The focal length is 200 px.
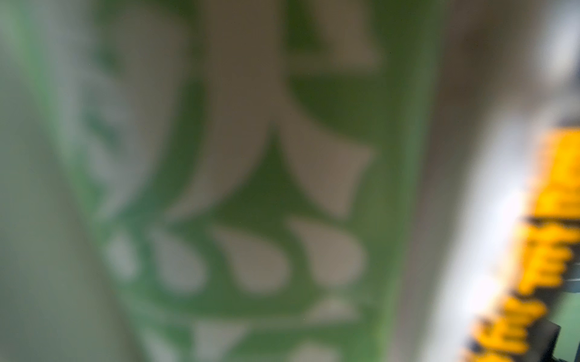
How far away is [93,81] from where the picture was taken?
0.087m
